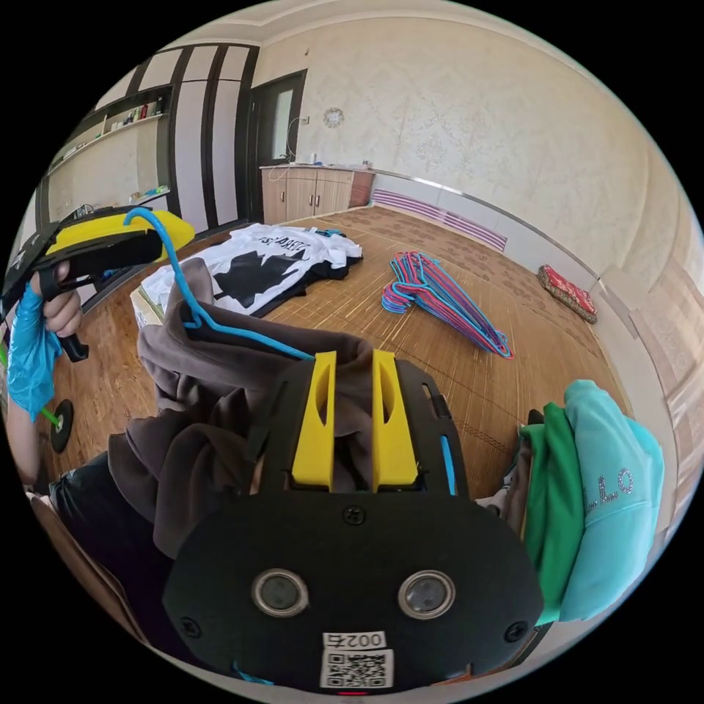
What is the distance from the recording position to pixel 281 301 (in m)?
0.54

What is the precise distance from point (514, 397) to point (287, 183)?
2.69 metres

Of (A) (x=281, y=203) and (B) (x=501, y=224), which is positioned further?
(A) (x=281, y=203)

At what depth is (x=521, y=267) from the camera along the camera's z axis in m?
1.50

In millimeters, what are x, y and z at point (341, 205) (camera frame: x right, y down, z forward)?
(-135, -1474, 1725)

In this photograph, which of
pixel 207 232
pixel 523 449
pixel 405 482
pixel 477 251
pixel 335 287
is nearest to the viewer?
pixel 405 482

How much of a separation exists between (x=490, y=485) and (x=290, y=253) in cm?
94.5

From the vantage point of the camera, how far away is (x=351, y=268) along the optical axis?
0.75m

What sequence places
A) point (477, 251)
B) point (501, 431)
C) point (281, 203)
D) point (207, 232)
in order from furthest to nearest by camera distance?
point (207, 232) > point (281, 203) > point (477, 251) > point (501, 431)

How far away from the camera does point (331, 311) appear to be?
547 mm

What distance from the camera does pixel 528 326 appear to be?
730mm

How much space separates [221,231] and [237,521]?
4.08 m

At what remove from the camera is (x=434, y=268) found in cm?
69.6

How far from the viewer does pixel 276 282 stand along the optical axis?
1.881 feet

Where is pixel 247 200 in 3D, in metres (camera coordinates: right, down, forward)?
(-1.867, -2.672, 2.683)

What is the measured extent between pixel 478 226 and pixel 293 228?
1763 mm

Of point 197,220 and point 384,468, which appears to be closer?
point 384,468

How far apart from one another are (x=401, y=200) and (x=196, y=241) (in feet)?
10.09

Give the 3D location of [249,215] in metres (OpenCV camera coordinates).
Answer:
(-1.901, -2.514, 2.922)

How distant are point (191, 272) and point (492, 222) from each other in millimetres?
2340

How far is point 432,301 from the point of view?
1.828 feet

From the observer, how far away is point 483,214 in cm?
148.2
